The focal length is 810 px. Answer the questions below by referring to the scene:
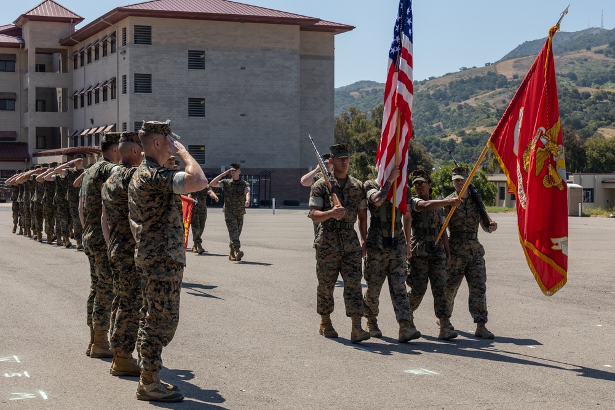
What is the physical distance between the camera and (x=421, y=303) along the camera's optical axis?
1173 cm

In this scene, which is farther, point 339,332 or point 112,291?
point 339,332

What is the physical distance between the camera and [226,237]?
80.7 ft

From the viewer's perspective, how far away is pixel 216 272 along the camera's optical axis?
15391 millimetres

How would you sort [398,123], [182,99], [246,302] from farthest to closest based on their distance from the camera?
[182,99] > [246,302] > [398,123]

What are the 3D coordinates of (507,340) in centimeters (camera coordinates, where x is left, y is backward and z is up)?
(-229, -927, -155)

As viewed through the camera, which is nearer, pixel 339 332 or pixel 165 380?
pixel 165 380

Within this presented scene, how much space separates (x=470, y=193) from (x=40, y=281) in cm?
764

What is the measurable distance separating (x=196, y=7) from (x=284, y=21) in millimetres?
6387

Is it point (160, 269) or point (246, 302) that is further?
point (246, 302)

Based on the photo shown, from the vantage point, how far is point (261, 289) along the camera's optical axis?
13.0 meters

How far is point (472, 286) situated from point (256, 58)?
167 feet

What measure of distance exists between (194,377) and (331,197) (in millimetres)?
2685

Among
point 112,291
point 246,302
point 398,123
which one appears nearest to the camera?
point 112,291

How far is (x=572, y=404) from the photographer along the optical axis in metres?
6.50

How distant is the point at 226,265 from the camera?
1648 cm

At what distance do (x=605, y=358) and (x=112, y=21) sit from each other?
5562 centimetres

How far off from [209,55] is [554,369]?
5245 cm

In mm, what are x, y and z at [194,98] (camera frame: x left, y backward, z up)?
(8189, -58406, 7678)

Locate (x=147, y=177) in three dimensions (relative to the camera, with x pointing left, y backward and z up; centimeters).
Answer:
(125, -633, 22)

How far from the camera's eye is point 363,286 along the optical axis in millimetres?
13180

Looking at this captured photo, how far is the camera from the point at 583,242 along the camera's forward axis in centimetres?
2445

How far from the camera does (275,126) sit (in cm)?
5956
